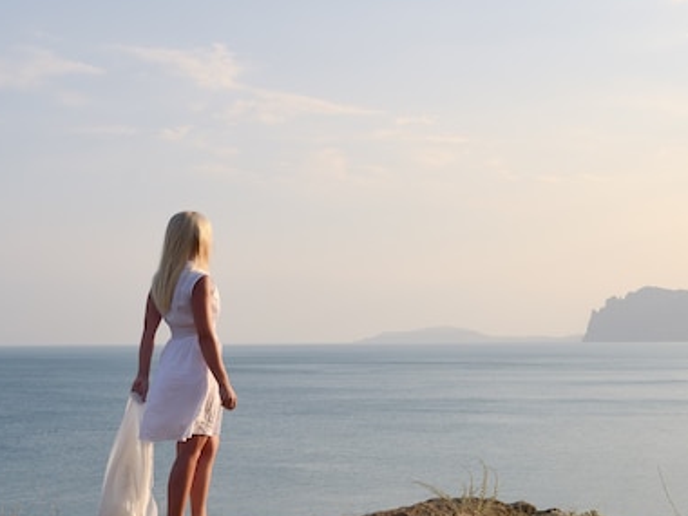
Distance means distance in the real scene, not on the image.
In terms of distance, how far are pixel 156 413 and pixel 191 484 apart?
0.51m

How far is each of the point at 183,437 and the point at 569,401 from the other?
73579 mm

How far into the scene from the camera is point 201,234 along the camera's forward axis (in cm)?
698

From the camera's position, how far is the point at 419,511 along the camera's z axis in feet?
25.4

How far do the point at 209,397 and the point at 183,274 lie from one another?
81cm

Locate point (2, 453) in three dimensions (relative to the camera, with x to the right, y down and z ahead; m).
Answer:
(-14.99, 8.62, 49.97)

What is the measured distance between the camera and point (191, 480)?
279 inches

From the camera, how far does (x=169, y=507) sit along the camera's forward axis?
716 centimetres

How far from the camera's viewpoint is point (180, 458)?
7062 mm

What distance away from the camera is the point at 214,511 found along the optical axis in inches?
1274

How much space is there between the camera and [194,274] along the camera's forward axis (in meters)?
6.90

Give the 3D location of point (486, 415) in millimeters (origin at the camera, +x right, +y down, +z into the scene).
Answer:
(8637, 9582, 66586)

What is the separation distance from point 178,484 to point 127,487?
0.73 meters

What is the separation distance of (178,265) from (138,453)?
139cm

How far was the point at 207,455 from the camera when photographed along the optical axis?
7235 mm

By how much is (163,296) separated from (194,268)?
0.84 feet

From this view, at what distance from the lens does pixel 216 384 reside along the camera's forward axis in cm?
707

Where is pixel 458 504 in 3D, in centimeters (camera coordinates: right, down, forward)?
(83, 177, 790)
